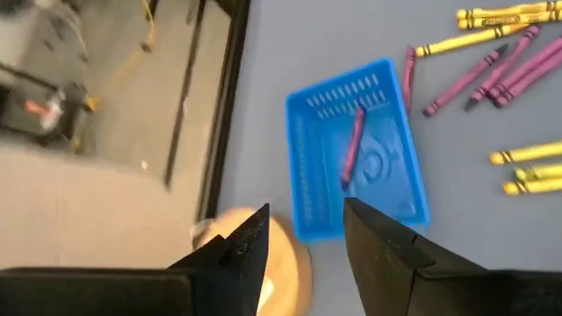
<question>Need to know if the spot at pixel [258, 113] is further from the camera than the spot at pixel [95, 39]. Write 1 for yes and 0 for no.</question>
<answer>0</answer>
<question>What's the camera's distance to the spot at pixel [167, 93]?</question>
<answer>Around 1.87 metres.</answer>
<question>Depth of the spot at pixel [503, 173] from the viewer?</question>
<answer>Depth: 0.24 metres.</answer>
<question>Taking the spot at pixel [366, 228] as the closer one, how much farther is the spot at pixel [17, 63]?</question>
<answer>Looks like 2.43 metres.</answer>
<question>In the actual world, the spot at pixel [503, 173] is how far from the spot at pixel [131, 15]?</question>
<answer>About 3.16 metres apart.</answer>
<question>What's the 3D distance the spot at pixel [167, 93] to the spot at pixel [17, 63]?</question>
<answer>About 1.72 metres apart.</answer>
